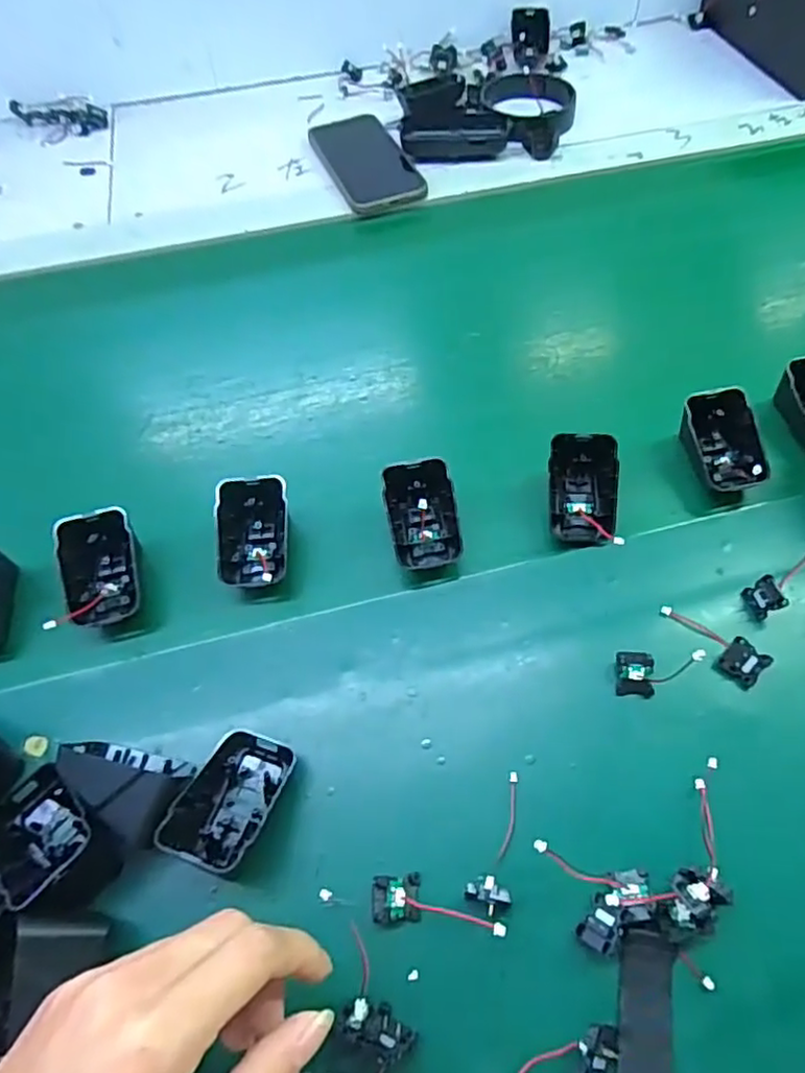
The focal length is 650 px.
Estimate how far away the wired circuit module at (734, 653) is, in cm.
38.5
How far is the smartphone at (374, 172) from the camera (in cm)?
65.5
